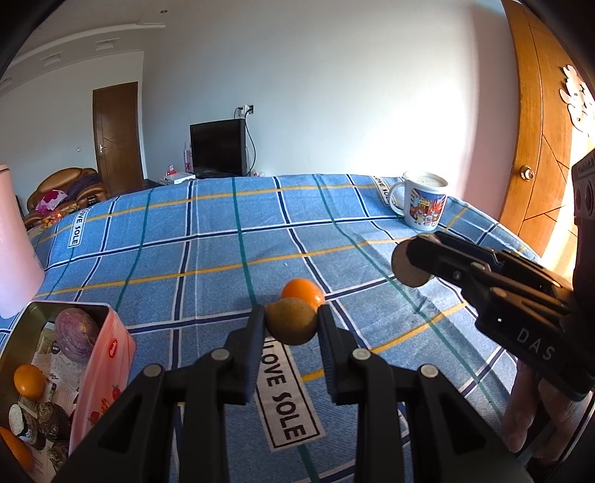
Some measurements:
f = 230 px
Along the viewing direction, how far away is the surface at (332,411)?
Looks like 129 mm.
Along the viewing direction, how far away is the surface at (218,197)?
Looks like 360 mm.
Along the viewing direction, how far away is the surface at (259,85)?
Looks like 1308 mm.
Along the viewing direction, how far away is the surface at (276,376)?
Looks like 154 mm.
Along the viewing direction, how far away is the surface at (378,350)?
Looks like 171 mm.
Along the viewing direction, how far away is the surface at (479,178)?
Looks like 766 mm.
